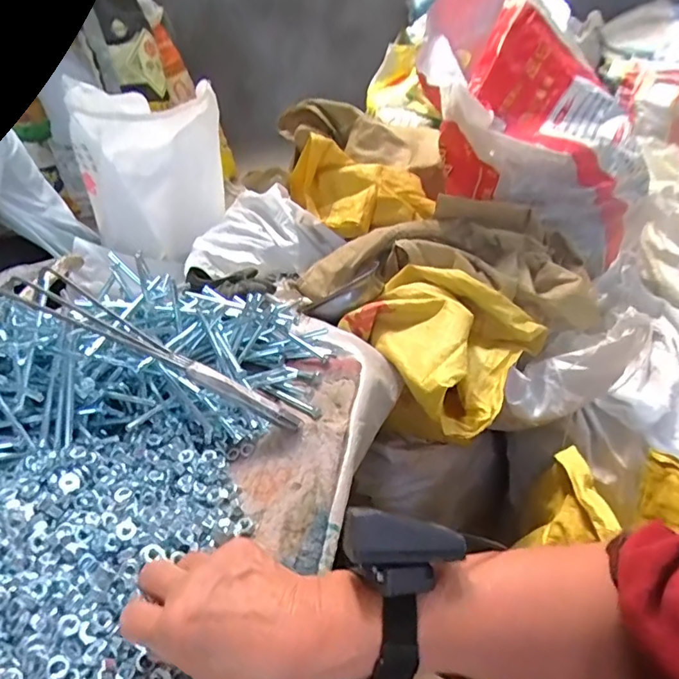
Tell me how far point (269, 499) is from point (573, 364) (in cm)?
45.1

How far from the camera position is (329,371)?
0.544 meters

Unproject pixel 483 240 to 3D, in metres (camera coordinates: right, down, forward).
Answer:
(0.210, -0.145, 0.735)

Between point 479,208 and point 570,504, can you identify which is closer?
point 570,504

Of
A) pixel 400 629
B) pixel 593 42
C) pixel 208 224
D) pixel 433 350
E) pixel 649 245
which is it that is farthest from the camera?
pixel 593 42

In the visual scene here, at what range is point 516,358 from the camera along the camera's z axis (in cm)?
64.8

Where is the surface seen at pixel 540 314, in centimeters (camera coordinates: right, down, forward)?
(27.7, -3.4, 69.4)

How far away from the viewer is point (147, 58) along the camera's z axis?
2050 mm

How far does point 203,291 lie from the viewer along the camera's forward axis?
0.599 m

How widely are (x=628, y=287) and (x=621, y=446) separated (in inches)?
9.45

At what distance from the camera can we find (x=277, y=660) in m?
0.283

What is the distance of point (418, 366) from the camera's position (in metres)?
0.558

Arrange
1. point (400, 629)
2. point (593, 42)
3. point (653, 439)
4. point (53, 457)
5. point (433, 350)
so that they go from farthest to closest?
point (593, 42) → point (653, 439) → point (433, 350) → point (53, 457) → point (400, 629)

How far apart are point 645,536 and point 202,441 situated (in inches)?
14.40

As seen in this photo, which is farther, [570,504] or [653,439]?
[653,439]

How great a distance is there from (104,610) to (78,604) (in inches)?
0.69

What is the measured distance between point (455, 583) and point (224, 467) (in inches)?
9.17

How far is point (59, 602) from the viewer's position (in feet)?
1.123

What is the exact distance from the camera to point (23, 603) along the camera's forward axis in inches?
13.15

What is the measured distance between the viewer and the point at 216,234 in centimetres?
96.4

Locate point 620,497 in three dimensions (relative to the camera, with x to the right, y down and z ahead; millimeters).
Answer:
(366, 205, 657)

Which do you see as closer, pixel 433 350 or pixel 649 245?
pixel 433 350

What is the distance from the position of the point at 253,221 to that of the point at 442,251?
399 millimetres
